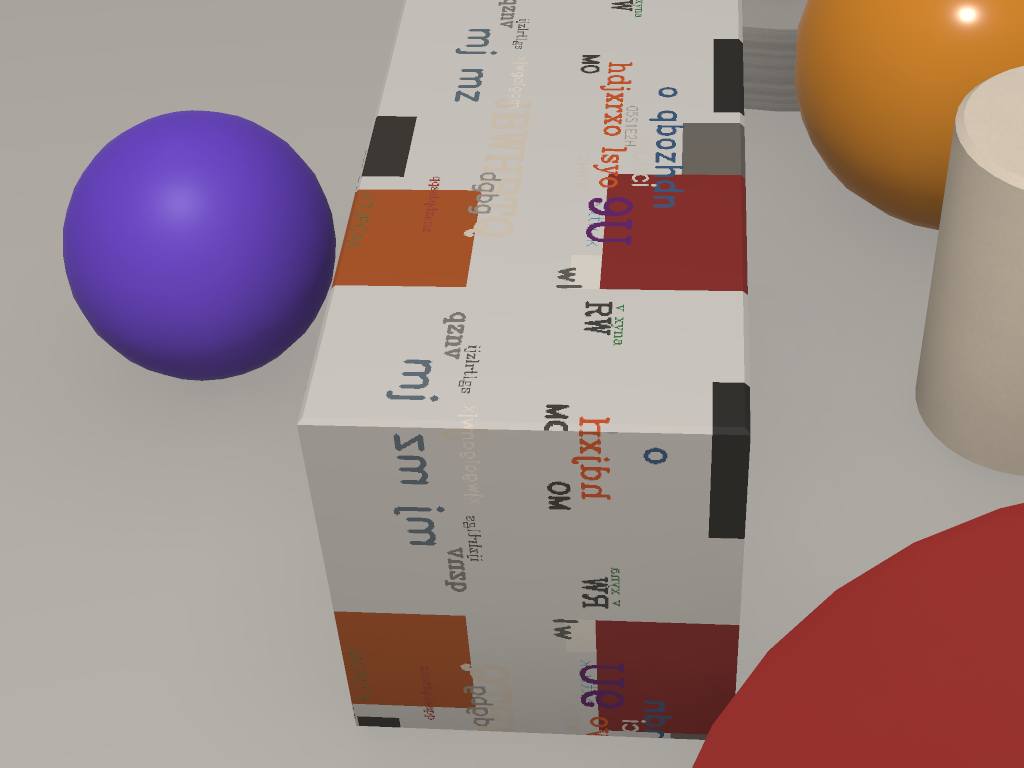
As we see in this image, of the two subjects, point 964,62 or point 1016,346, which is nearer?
point 1016,346

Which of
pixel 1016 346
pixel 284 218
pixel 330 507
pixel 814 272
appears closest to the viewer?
pixel 330 507

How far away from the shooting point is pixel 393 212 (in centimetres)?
28.8

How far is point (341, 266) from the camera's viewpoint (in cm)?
27.8

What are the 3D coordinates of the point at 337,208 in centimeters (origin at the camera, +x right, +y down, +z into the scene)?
(-4.2, -4.3, 41.7)

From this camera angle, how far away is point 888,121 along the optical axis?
359 millimetres

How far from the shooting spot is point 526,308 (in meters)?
0.268

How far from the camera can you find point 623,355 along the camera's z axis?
0.259 metres

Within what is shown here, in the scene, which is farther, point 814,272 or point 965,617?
point 814,272

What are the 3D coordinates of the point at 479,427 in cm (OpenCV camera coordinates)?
(-0.5, 0.6, 25.0)

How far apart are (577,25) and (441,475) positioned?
11.0 centimetres

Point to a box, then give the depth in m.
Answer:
[541,373], 0.257 m

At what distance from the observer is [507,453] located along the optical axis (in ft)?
0.831

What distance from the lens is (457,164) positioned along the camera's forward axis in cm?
29.7

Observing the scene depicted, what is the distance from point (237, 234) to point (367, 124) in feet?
0.370

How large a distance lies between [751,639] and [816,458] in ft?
0.160

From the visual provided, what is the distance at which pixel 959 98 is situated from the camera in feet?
1.149

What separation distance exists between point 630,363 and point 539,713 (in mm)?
73
